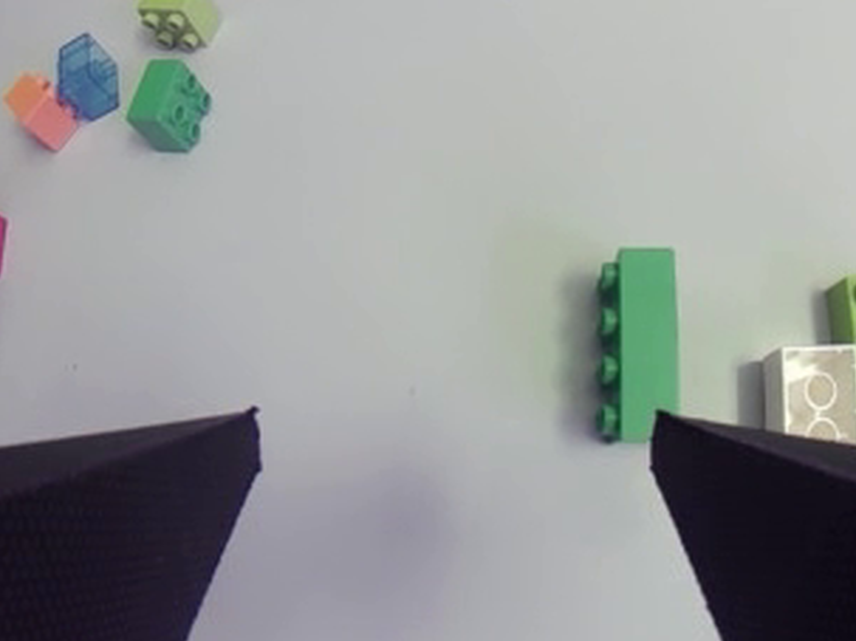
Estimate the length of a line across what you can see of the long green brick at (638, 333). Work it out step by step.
Physical span: about 6.1 cm
Opposite edges: (638, 249), (638, 441)
Span in the image = 441 - 249 = 192 px
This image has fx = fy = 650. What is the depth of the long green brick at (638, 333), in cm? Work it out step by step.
Distance from the camera = focal length * physical span / span in the image = 650 * 6.1 / 192 = 20.7 cm
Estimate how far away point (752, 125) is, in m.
0.25
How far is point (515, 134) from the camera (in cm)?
25.7
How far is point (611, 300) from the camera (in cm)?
21.6
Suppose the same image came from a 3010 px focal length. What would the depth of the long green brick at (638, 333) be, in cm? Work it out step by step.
Distance from the camera = focal length * physical span / span in the image = 3010 * 6.1 / 192 = 95.6 cm
